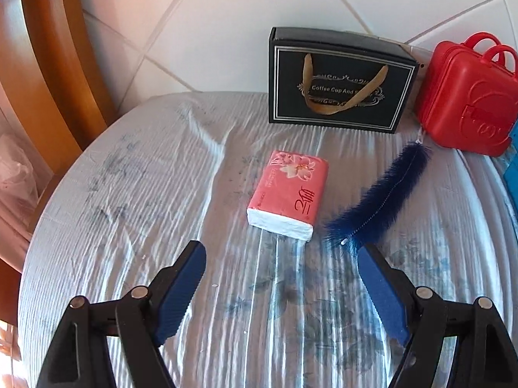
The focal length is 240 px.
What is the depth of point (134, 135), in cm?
46.1
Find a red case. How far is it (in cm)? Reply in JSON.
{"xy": [469, 105], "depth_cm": 33.4}
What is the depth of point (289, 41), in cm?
33.8
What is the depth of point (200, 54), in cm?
47.9
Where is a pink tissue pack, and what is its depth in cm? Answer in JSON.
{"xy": [283, 205], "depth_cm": 29.9}
